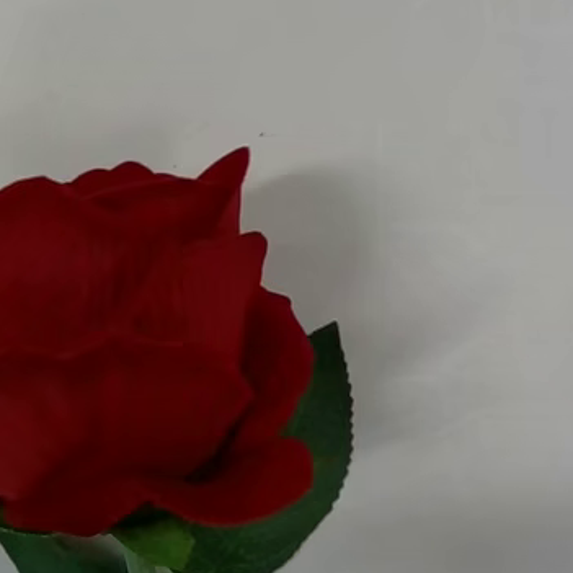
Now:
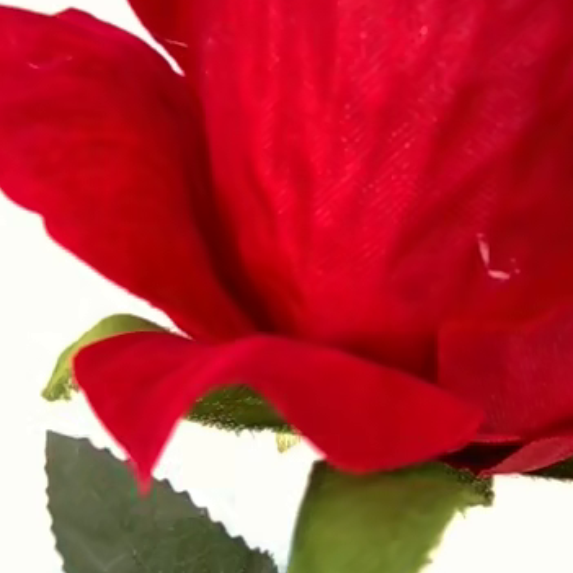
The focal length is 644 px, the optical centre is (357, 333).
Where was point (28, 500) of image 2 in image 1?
out of view
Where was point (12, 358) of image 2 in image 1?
out of view
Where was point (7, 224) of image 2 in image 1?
out of view
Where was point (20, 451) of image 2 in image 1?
out of view
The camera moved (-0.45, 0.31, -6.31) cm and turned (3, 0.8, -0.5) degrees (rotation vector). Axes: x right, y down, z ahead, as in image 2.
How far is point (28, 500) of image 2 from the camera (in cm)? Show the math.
Same point in image 1: out of view, so can't triangulate
Depth ~ 23.3 cm
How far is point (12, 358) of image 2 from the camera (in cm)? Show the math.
Same point in image 1: out of view, so can't triangulate
Depth ~ 22.4 cm
